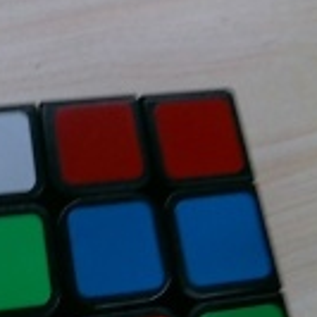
- the cube at pixel <110, 251> z-depth: 9 cm
- larger camera distance pixel <260, 230> or pixel <108, 29>: pixel <108, 29>
- d(pixel <260, 230>, the cube at pixel <110, 251>): 3 cm
- pixel <301, 175> camera depth: 17 cm
